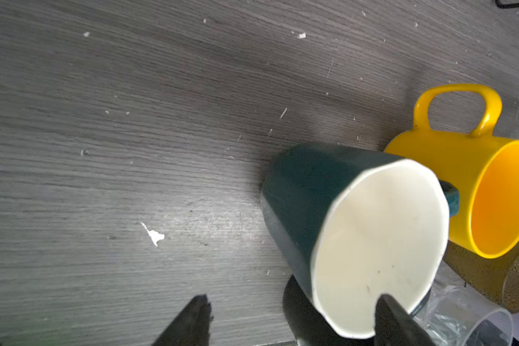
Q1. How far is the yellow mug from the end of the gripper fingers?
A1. 162 millimetres

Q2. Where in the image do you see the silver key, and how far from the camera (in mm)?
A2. no silver key in this image

